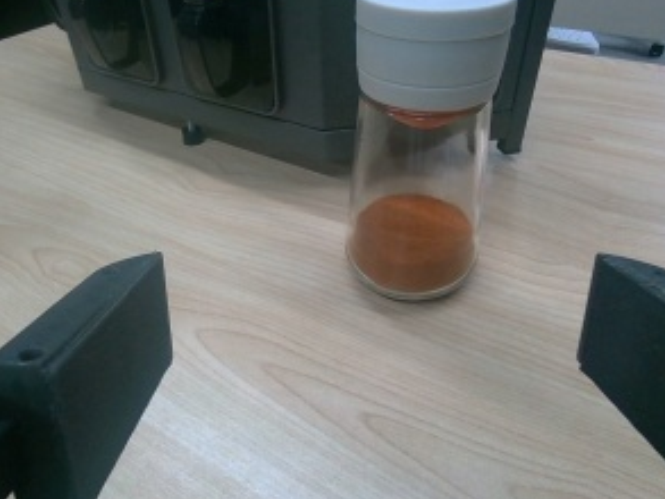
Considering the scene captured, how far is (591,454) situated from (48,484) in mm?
157

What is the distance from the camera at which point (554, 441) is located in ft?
0.53

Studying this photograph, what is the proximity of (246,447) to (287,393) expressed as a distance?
2.4 cm

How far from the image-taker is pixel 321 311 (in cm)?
21.0

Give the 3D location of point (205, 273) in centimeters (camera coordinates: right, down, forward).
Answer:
(-5.9, 1.1, 23.0)

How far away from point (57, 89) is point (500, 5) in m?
0.40

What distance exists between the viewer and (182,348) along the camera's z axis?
196 mm

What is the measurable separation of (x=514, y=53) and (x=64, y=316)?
0.25 m

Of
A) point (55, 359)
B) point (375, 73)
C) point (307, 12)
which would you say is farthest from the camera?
point (307, 12)

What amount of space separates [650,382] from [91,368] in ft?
0.28

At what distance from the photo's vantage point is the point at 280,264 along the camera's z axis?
0.23m

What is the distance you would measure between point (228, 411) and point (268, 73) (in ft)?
0.55

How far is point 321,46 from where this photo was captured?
0.756ft

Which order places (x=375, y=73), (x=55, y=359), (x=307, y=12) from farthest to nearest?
1. (x=307, y=12)
2. (x=375, y=73)
3. (x=55, y=359)

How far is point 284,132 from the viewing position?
0.28 m

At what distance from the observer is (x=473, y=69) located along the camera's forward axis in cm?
14.5

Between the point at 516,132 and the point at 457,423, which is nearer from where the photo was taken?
the point at 457,423

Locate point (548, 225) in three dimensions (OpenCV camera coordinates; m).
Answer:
(0.109, -0.012, 0.248)

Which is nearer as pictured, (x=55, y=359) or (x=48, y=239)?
(x=55, y=359)

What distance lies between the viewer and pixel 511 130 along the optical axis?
0.28 metres

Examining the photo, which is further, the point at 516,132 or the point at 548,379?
the point at 516,132

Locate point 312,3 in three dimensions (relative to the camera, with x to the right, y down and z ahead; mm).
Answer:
(-9, -111, 220)

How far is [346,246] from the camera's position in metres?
0.24
